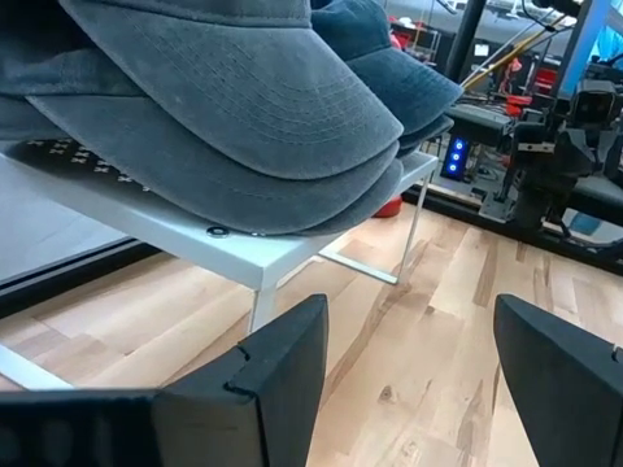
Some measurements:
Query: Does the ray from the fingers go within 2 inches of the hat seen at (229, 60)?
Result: No.
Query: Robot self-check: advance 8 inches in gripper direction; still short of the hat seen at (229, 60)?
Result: No.
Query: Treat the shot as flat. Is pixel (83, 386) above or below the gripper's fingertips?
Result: Below.
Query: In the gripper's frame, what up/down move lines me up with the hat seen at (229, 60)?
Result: 2.6 inches up.
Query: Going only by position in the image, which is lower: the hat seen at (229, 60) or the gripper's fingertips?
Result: The gripper's fingertips.
